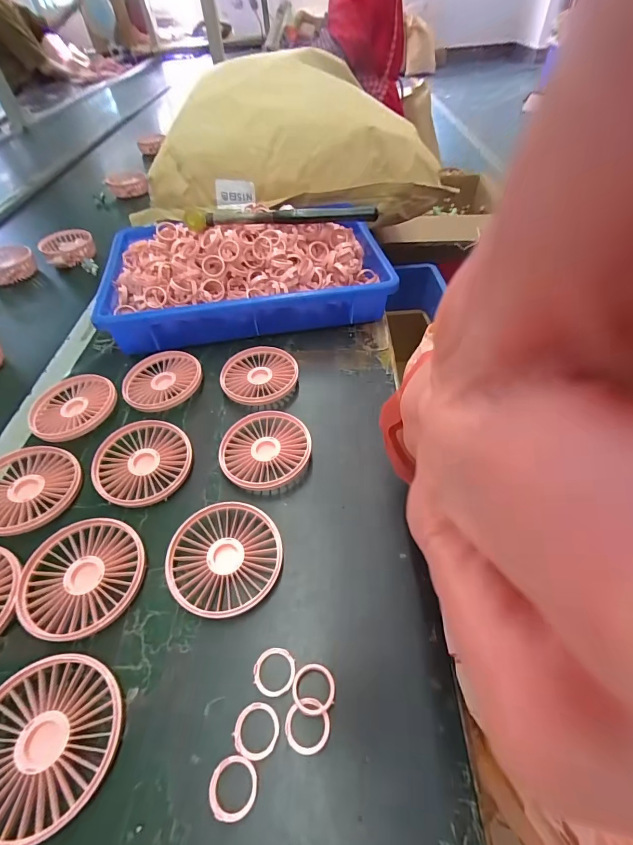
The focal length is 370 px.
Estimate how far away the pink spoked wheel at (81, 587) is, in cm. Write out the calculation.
Opposite edges: (19, 580), (143, 580)
Physical size ≈ 9.6 cm
Size in pixels = 143 − 19 = 124 px
Depth = focal length × physical size ÷ size in pixels = 370 × 9.6 ÷ 124 = 28.6 cm
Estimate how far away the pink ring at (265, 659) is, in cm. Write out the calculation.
Opposite edges: (274, 647), (274, 698)
Physical size ≈ 3.4 cm
Size in pixels = 698 − 647 = 51 px
Depth = focal length × physical size ÷ size in pixels = 370 × 3.4 ÷ 51 = 24.7 cm
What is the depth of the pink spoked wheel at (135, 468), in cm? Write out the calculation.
Opposite edges: (91, 463), (192, 463)
Physical size ≈ 9.6 cm
Size in pixels = 192 − 91 = 101 px
Depth = focal length × physical size ÷ size in pixels = 370 × 9.6 ÷ 101 = 35.2 cm
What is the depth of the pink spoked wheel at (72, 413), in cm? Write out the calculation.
Opposite edges: (31, 433), (113, 383)
Physical size ≈ 10.3 cm
Size in pixels = √((113 − 31)² + (433 − 383)²) = 96 px
Depth = focal length × physical size ÷ size in pixels = 370 × 10.3 ÷ 96 = 39.7 cm
